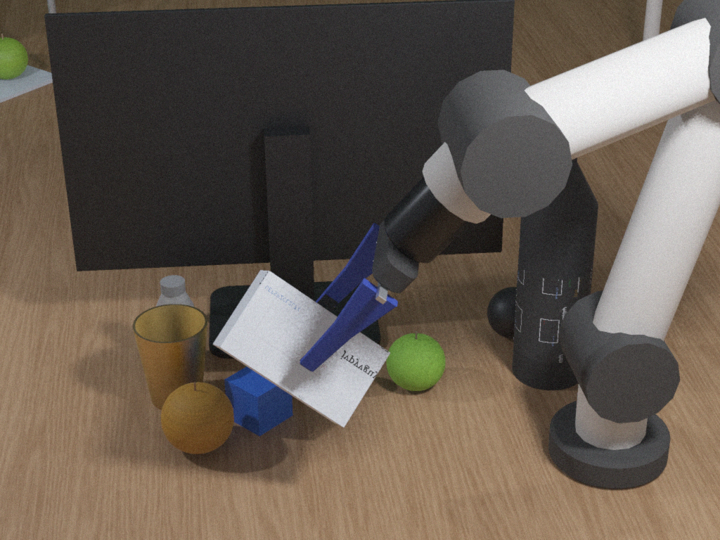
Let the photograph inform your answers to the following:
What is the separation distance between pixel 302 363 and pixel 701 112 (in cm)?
46.1

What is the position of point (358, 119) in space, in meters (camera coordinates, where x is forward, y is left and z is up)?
(1.644, 0.001, 0.183)

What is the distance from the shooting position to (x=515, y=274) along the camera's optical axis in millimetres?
1886

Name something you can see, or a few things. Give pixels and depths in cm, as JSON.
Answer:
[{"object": "cube", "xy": [257, 401], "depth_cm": 153.8}, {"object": "monitor", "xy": [259, 131], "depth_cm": 164.1}]

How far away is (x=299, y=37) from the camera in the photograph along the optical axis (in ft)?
5.21

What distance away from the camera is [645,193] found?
4.485 ft

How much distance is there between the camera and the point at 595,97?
1229 millimetres

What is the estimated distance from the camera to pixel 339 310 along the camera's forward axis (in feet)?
5.86

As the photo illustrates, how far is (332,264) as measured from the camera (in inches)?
75.42

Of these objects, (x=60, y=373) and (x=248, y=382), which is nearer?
(x=248, y=382)

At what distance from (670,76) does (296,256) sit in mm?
606

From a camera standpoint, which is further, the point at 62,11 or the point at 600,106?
the point at 62,11

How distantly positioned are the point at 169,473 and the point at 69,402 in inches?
7.66

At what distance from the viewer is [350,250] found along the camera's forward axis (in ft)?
5.68

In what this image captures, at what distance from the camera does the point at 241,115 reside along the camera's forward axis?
162.9 cm

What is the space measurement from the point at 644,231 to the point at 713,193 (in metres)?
0.08

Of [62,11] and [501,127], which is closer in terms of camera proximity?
[501,127]

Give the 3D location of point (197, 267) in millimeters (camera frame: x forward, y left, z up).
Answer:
(1910, 230, 3)
